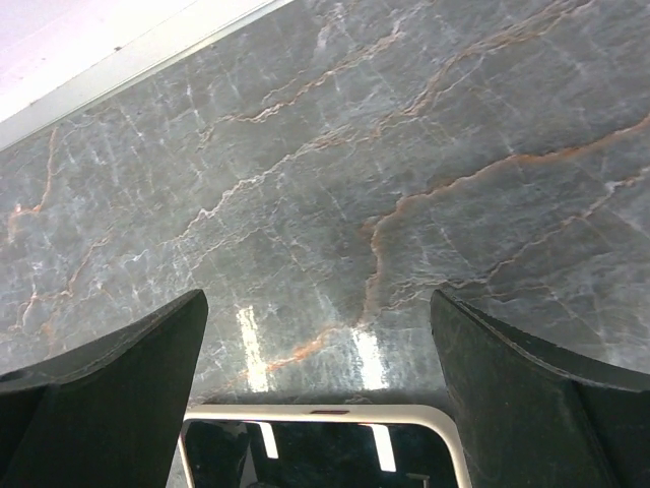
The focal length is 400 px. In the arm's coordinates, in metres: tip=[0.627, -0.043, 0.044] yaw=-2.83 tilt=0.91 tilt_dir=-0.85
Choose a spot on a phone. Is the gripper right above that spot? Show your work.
Phone: pixel (236, 446)
Going straight down, the gripper lands at: (346, 289)
Offset right in the picture ~ -0.057 m
Offset up in the picture ~ -0.082 m
Picture right, in the arm's axes = (cos(yaw), sin(yaw)) = (cos(-2.83), sin(-2.83)) = (-0.952, -0.307)
Picture up, in the arm's axes = (-sin(yaw), cos(yaw)) = (0.307, -0.952)
Move = offset right * picture right + offset up * picture up = -0.057 * (-0.952, -0.307) + (-0.082) * (0.307, -0.952) = (0.029, 0.096) m
Goal = tip + move = (0.627, -0.043) + (0.029, 0.096) = (0.656, 0.053) m
Distance to move = sqrt(0.029**2 + 0.096**2) = 0.100 m
Lined up (within 0.02 m)? 0.100 >= 0.02, so no
